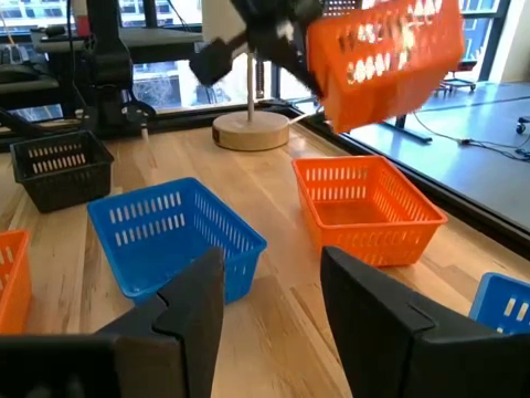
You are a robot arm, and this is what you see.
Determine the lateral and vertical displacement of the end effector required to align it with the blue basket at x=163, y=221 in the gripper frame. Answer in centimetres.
To line the gripper up with the blue basket at x=163, y=221 in its own frame, it should move 9.5 centimetres to the left and 10.1 centimetres down.
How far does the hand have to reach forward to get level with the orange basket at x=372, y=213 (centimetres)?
28.6 centimetres from the fingertips.
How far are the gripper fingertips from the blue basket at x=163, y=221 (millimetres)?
Estimated at 290 millimetres.
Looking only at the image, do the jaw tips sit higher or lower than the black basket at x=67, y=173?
The jaw tips are lower in the image.
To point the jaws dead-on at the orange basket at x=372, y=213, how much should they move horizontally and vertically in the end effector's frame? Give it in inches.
Shift 5.5 inches to the right and 4.1 inches down.
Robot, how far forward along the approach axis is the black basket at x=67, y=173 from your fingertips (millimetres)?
Around 317 millimetres to go.
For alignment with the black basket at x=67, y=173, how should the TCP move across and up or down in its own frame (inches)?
The sideways and vertical offset from the gripper's axis to the black basket at x=67, y=173 is 8.7 inches to the left and 2.6 inches down.
